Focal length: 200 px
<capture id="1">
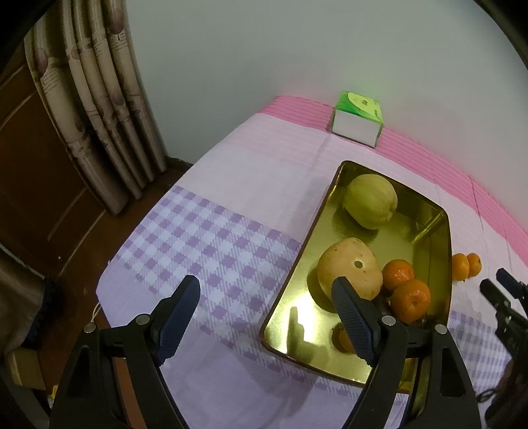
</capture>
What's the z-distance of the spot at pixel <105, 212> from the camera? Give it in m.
0.897
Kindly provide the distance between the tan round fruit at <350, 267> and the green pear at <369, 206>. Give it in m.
0.080
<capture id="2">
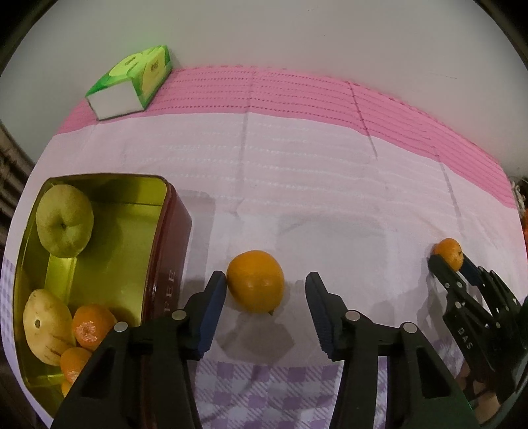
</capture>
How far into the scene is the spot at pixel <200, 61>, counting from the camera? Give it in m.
0.252
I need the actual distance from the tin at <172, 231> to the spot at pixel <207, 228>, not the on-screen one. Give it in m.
0.040
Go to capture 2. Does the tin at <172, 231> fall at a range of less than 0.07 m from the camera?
no
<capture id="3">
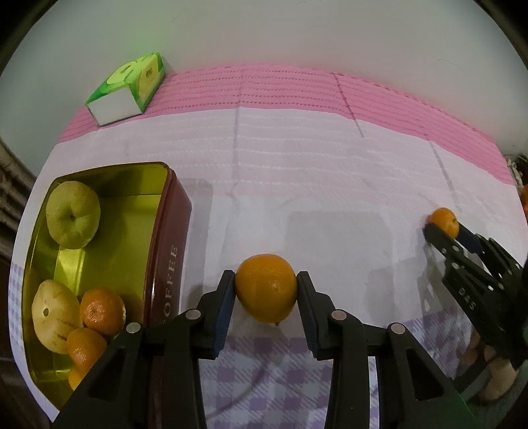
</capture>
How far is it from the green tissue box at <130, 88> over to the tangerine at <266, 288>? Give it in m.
0.299
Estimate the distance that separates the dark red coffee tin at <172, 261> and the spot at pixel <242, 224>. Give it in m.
0.063
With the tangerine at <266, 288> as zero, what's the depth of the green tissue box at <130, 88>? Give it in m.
0.087
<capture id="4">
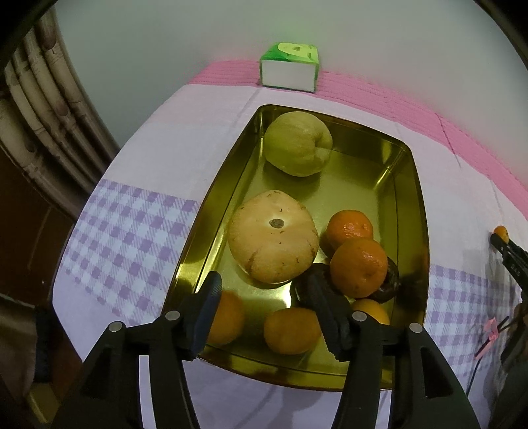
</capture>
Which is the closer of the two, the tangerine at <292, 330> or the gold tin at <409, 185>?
tangerine
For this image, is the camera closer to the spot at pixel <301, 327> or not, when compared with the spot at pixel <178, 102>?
yes
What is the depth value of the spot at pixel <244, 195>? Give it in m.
0.195
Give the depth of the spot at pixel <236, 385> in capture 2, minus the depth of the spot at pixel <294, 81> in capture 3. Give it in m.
-0.148
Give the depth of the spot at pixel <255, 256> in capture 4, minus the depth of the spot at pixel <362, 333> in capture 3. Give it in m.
0.060
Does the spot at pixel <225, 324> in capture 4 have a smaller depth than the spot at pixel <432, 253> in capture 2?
yes
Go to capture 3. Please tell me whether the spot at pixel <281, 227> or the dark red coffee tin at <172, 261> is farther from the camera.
spot at pixel <281, 227>
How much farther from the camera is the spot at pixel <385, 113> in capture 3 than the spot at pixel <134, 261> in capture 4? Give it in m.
0.075
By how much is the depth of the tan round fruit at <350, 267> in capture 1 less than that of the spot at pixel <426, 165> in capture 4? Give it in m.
0.062
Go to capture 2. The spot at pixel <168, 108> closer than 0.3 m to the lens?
yes
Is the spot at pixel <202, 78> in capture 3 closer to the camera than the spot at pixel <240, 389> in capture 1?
no
